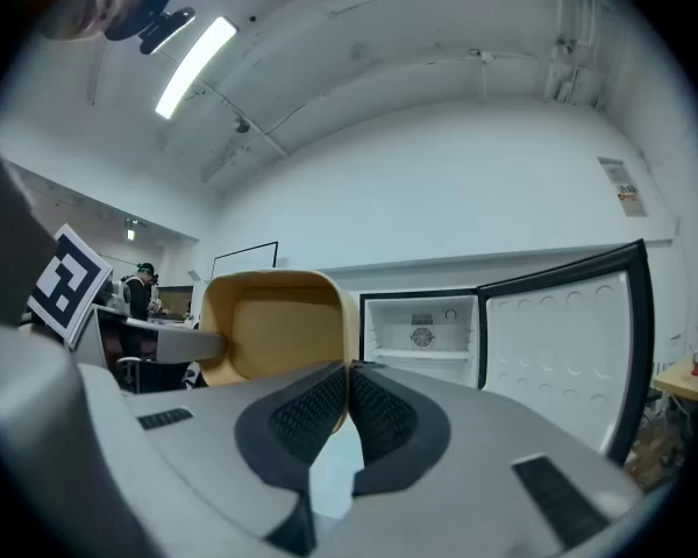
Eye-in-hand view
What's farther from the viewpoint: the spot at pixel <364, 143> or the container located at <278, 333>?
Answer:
spot at pixel <364, 143>
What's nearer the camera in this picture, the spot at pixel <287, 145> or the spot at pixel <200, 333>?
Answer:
spot at pixel <200, 333>
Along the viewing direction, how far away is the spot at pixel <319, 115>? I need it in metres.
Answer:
1.27
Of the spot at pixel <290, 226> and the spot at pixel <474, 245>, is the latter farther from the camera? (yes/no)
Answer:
no
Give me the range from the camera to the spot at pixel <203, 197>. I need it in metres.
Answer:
2.07
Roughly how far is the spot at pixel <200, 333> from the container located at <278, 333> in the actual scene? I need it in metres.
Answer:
0.08
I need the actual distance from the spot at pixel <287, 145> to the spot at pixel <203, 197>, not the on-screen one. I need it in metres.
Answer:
1.66
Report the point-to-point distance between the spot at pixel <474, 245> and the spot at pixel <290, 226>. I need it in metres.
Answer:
1.32
